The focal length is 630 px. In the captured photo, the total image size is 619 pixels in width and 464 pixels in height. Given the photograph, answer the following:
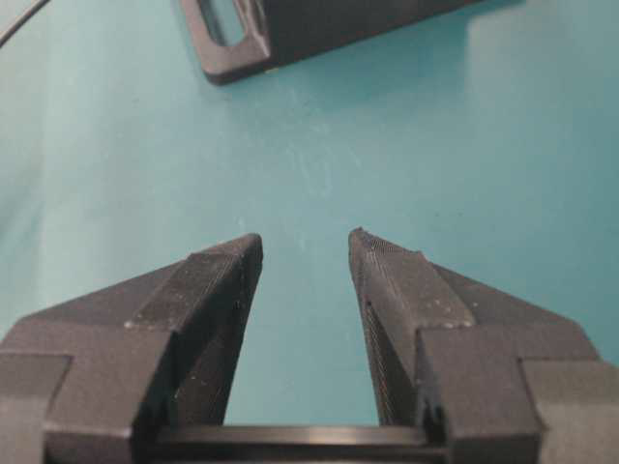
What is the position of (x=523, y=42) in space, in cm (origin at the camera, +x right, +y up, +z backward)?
(10.0, 9.1, -28.8)

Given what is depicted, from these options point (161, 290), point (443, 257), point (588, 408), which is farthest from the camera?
point (443, 257)

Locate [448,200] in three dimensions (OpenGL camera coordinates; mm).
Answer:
(59, 16, -260)

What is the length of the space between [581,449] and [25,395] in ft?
0.200

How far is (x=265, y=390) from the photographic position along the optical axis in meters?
0.241

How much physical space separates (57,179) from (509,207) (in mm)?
193

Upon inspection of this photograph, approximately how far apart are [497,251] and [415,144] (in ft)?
0.206

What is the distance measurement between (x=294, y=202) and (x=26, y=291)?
0.383 ft

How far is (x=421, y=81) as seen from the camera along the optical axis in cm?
28.8

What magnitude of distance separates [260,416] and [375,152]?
4.82 inches

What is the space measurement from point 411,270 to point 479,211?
153 mm

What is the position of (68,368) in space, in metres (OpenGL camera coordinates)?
(-0.029, -0.015, -0.076)

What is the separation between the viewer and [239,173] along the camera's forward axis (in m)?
0.274

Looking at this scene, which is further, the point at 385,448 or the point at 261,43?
the point at 261,43

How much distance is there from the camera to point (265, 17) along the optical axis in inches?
10.22

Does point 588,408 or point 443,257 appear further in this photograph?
point 443,257

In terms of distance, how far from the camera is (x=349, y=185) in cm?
27.2

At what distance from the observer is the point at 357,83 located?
0.944 ft

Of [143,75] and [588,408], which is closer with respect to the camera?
[588,408]

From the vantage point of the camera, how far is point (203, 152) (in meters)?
0.277

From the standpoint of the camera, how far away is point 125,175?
0.275 meters

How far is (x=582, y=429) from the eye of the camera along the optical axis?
0.224ft

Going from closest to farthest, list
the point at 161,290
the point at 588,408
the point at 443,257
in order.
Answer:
1. the point at 588,408
2. the point at 161,290
3. the point at 443,257
